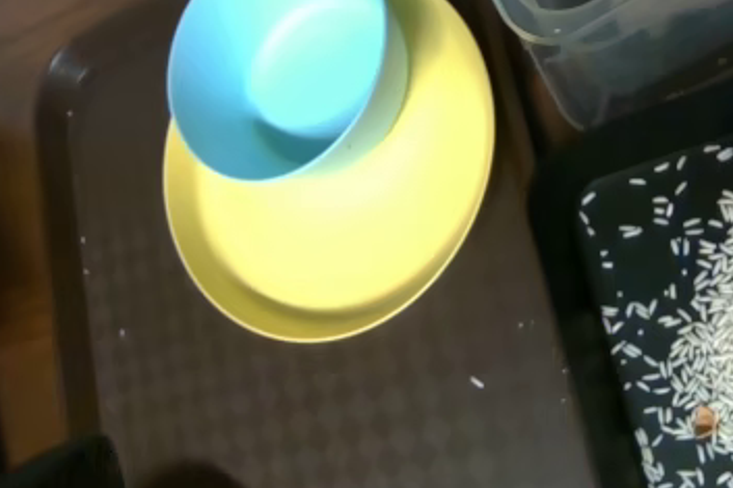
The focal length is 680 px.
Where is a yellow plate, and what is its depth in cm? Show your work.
Pixel: (314, 252)
Opposite edges: (197, 286), (485, 64)
Apparent span = sqrt((485 - 197)**2 + (286 - 64)**2) = 364 px
Actual span ~ 18.2 cm
Distance from the camera = focal length * actual span / apparent span = 680 * 18.2 / 364 = 34.0 cm
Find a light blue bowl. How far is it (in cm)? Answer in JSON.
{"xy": [287, 55], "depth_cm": 35.0}
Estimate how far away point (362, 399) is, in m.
0.318
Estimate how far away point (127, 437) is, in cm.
37.4
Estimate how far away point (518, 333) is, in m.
0.291
